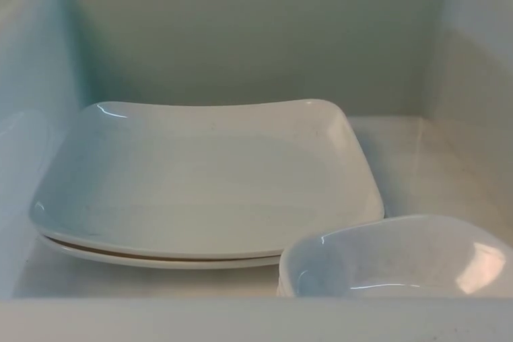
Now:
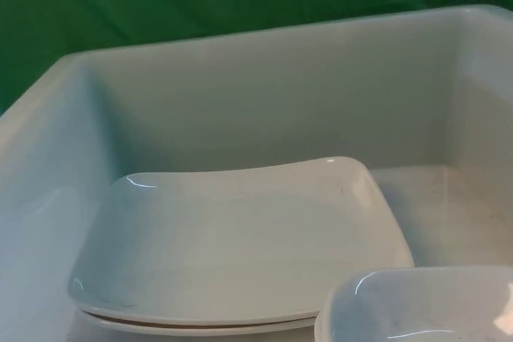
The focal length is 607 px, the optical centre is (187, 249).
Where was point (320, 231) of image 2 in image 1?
[291, 173]
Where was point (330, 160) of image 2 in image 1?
[309, 102]
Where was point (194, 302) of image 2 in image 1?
[159, 235]
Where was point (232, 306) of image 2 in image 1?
[198, 242]
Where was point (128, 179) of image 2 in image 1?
[99, 107]
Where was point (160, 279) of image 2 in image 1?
[126, 210]
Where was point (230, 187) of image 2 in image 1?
[203, 123]
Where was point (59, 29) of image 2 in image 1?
out of view
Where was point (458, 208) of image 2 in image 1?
[429, 160]
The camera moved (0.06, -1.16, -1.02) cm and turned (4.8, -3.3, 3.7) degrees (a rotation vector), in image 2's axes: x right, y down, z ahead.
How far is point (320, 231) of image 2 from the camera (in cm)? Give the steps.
Match in image 1: (291, 173)
Lens distortion: small
With the camera's turn undone = (291, 173) rotated by (-4.8, 3.3, -3.7) degrees = (323, 216)
Shift in y = 216 - 231 = -15 px
Pixels from centre = 216 - 249 = -33 px
Depth = (focal length × move down - pixels from centre × move ahead) / shift = (607 × (-1.16) - (-33) × (-1.02)) / (-15) = (-704.12 - 33.66) / (-15) = -737.78 / (-15) = 49.2 cm
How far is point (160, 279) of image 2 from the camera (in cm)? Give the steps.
Match in image 1: (126, 210)
Lens distortion: small
With the camera's turn undone = (126, 210) rotated by (-4.8, 3.3, -3.7) degrees = (160, 264)
Shift in y = 264 - 279 = -15 px
Pixels from centre = 264 - 249 = 15 px
Depth = (focal length × move down - pixels from centre × move ahead) / shift = (607 × (-1.16) - 15 × (-1.02)) / (-15) = (-704.12 - (-15.3)) / (-15) = -688.82 / (-15) = 45.9 cm
